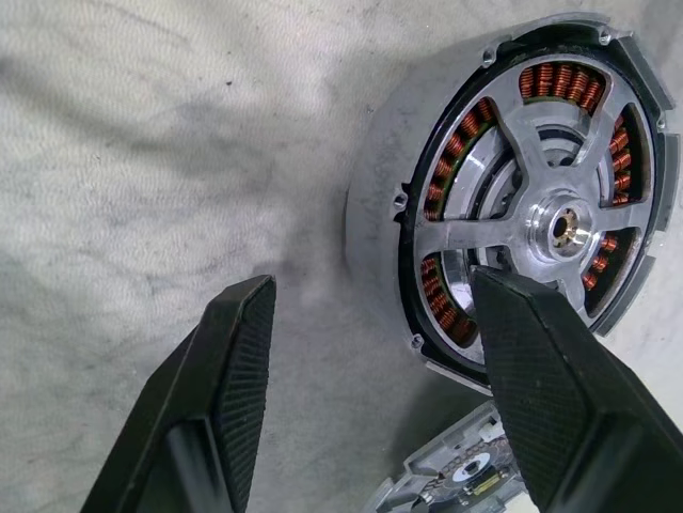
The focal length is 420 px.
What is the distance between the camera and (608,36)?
102 millimetres

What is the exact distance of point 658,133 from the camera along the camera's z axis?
0.391ft

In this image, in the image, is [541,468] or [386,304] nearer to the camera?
[541,468]

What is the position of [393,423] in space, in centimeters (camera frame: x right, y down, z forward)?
(2.0, 5.9, 14.8)

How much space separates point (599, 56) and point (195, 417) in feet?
0.398

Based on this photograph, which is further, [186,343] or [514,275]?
[514,275]

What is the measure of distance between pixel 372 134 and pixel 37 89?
73mm

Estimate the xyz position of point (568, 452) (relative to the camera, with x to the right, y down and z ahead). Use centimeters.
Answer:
(3.4, 2.9, 6.2)

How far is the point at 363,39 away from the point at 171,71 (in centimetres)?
4.7

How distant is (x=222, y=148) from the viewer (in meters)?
0.098

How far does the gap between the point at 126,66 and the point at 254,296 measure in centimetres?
5.4

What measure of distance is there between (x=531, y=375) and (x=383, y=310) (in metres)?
0.044

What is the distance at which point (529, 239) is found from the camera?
0.358ft

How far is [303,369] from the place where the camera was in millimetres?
125

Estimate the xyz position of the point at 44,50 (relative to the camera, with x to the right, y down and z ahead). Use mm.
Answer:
(-55, -39, 78)

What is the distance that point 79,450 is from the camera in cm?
10.2

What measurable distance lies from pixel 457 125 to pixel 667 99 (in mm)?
68

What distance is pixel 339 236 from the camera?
118 millimetres

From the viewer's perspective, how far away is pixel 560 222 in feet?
0.365

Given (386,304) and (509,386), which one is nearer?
(509,386)

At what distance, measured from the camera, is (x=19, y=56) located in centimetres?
7.7
